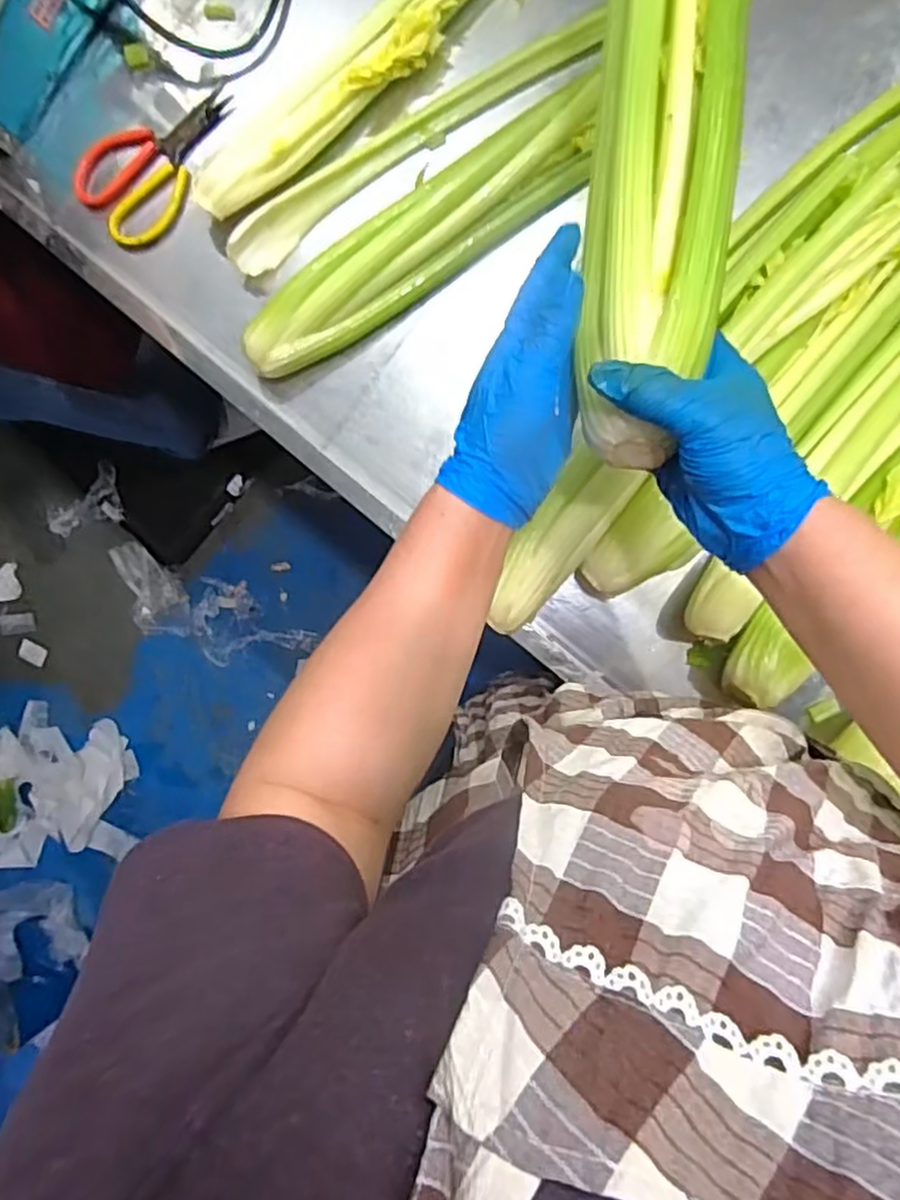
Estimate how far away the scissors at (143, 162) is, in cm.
61.0
